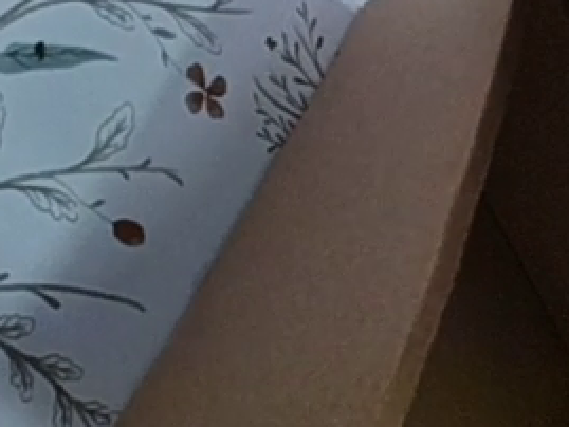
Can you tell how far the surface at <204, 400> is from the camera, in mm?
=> 132
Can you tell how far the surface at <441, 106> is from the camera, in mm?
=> 154
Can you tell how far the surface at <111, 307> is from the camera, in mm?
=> 144
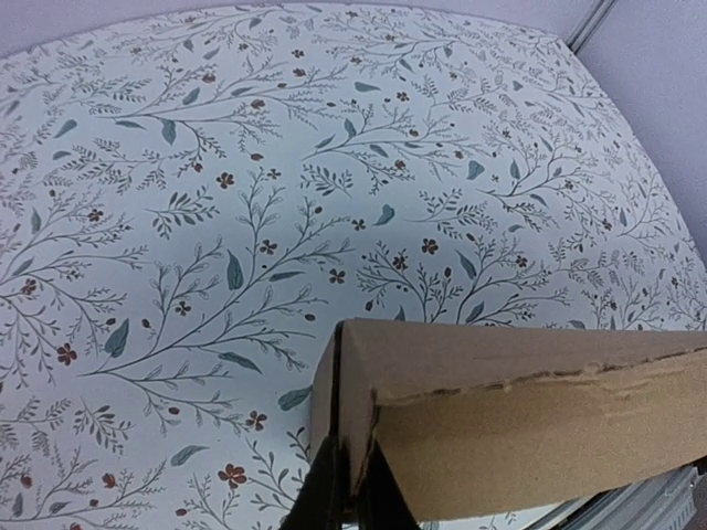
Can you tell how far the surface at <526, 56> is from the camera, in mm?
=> 552
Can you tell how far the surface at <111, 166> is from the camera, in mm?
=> 310
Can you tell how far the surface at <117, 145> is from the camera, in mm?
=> 321
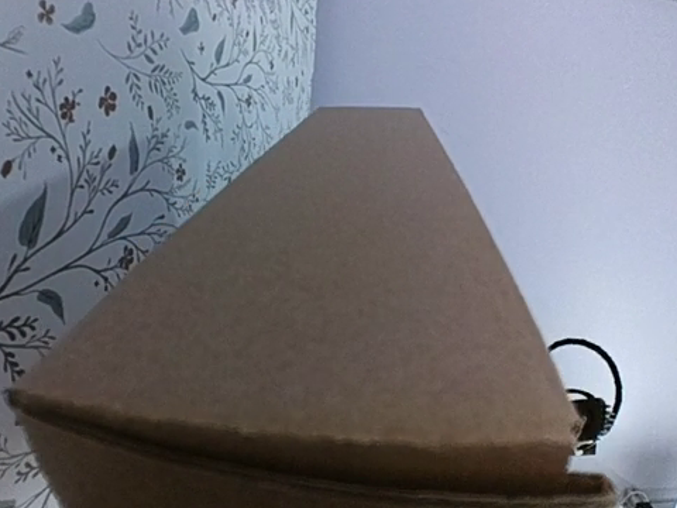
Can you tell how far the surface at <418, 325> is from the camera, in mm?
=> 64
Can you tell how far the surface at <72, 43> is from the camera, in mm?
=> 196
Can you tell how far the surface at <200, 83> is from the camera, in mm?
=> 351
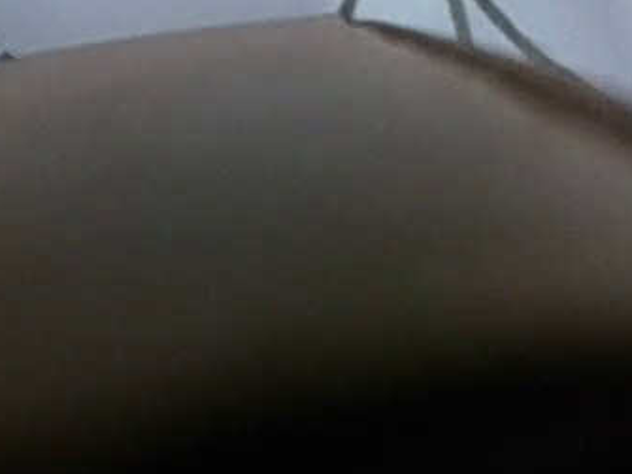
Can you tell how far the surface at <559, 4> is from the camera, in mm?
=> 60
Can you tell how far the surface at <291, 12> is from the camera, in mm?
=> 59
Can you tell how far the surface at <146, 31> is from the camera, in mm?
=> 58
